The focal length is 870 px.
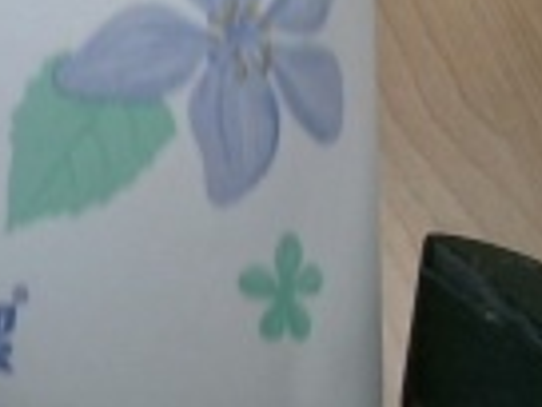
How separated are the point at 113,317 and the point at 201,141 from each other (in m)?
0.016

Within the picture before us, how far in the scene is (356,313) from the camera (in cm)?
8.2

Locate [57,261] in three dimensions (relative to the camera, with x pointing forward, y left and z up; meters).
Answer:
(0.069, 0.017, -0.005)

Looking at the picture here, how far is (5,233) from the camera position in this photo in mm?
68

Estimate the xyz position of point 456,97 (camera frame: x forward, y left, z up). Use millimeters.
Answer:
(246, -46, 27)

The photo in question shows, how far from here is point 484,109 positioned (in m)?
0.244

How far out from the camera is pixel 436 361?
3.92 inches

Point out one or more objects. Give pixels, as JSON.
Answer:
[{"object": "cup", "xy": [93, 169]}]

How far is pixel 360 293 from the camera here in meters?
0.083

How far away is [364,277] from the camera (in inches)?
3.29

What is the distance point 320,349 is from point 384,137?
0.541 ft

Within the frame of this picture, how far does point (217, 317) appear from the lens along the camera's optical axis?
0.072 meters

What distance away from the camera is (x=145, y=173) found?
6.8cm
